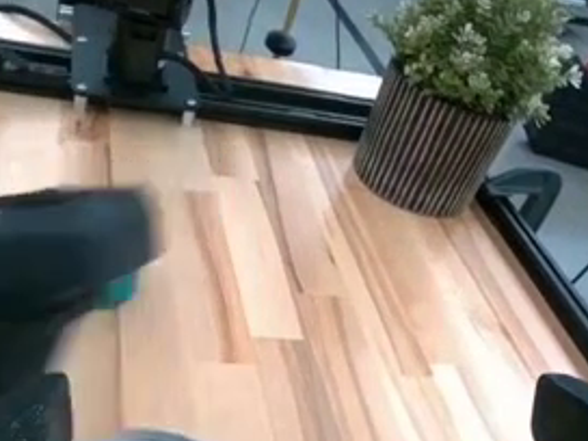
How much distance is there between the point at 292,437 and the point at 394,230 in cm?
28.4

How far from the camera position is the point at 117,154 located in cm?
63.8

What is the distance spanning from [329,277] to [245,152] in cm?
18.7

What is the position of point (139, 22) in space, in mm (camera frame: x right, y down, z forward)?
(-147, -186, 672)

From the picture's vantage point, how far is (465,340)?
1.875ft

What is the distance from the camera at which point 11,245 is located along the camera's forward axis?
16.0 cm

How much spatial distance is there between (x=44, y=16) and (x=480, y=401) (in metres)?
0.63

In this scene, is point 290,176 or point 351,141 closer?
point 290,176

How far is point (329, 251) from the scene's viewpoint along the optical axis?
0.61 m

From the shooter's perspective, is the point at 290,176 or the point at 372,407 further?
the point at 290,176

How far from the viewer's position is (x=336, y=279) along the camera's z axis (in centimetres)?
58.4

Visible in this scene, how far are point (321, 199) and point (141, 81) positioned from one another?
0.706 ft

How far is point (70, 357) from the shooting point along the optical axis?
43.4 centimetres

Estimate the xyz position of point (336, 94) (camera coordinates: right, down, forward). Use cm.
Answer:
(4.7, -14.6, 84.0)

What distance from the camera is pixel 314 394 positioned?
0.47m

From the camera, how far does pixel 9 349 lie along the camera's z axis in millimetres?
177

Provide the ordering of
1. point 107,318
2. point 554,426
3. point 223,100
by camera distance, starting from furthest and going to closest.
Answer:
point 223,100
point 107,318
point 554,426

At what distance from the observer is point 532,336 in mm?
601

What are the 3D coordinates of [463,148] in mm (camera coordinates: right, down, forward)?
(154, -65, 663)

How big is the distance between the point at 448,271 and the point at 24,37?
50.1 centimetres

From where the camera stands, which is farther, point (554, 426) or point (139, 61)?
point (139, 61)

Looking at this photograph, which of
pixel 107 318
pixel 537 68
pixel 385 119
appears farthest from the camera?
pixel 385 119

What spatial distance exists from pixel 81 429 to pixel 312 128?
0.47 meters
